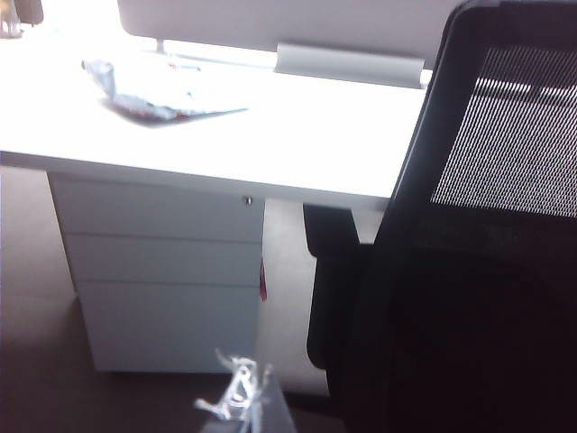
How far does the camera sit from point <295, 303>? 51.3 inches
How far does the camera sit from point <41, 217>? 63.1 inches
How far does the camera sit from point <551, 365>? 22.1 inches
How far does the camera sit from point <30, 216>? 63.1 inches
